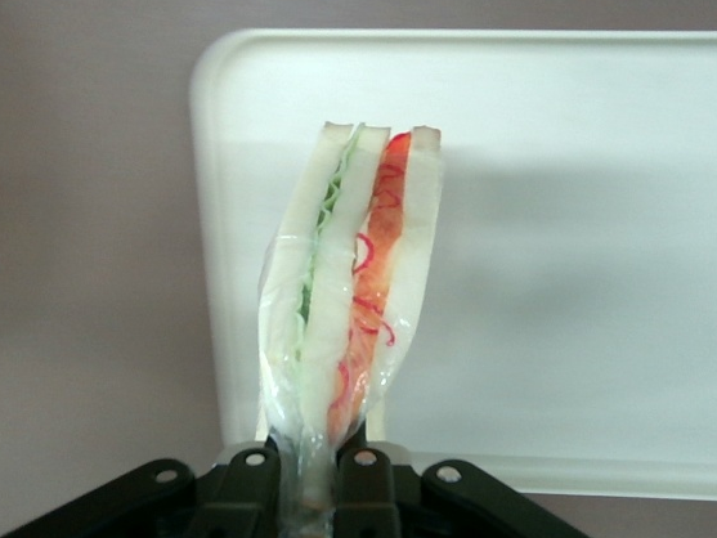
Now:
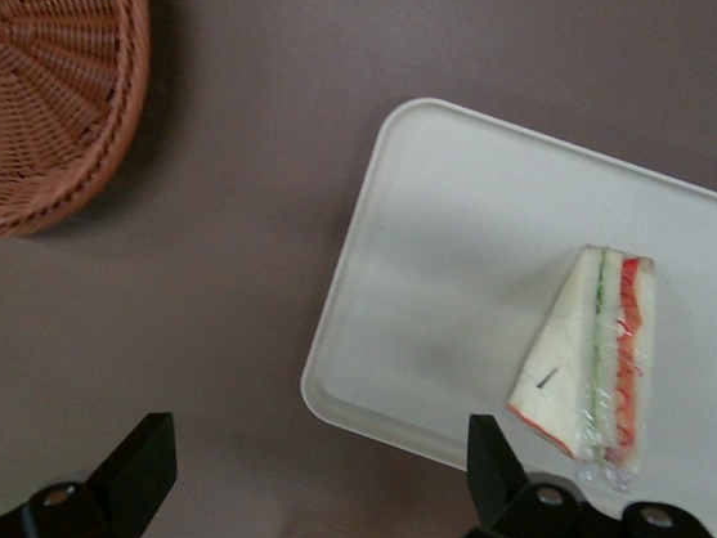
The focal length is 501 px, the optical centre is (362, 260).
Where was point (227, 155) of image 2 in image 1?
[28, 194]
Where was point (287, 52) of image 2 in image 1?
[44, 34]
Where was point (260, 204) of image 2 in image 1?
[94, 242]
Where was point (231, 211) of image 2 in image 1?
[64, 263]
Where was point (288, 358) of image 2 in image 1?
[205, 418]
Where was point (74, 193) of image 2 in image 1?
out of view
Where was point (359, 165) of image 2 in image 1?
[193, 153]
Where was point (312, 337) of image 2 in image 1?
[222, 385]
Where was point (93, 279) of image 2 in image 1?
out of view
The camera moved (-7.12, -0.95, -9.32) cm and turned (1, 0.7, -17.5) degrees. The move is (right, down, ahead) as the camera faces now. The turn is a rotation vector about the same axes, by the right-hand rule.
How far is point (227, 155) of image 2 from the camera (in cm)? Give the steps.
Same point in image 1: (28, 194)
Lens distortion: small
Without the rotation = (28, 194) rotated by (-1, -0.7, 17.5) degrees = (55, 104)
Shift in x = 55 - 227 = -172 px
Pixels from centre = 55 - 362 = -307 px
Depth = (focal length * move right - pixels from centre * move ahead) / shift = (501 * (-7.12) - (-307) * (-9.32)) / (-172) = (-3567.12 - 2861.24) / (-172) = -6428.36 / (-172) = 37.4 cm
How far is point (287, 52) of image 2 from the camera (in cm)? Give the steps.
Same point in image 1: (44, 34)
Lens distortion: small
Without the rotation = (44, 34) rotated by (-1, -0.7, 17.5) degrees = (120, -43)
Shift in x = 120 - 287 = -167 px
Pixels from centre = 120 - 362 = -242 px
Depth = (focal length * move right - pixels from centre * move ahead) / shift = (501 * (-7.12) - (-242) * (-9.32)) / (-167) = (-3567.12 - 2255.44) / (-167) = -5822.56 / (-167) = 34.9 cm
